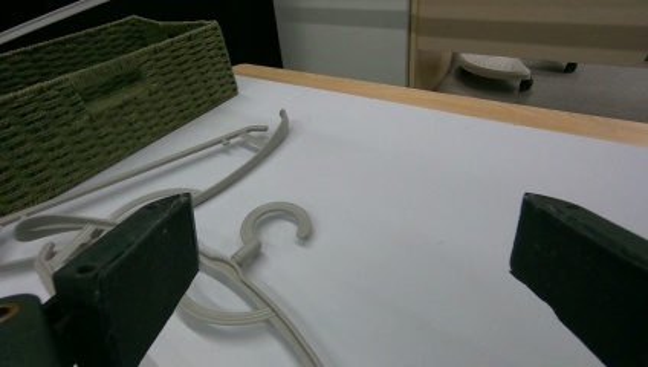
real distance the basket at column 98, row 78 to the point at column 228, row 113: 17.5cm
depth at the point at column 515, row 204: 30.3cm
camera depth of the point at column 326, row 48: 168.3cm
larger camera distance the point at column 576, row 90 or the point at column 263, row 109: The point at column 576, row 90
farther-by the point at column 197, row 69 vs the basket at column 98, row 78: 10.0cm
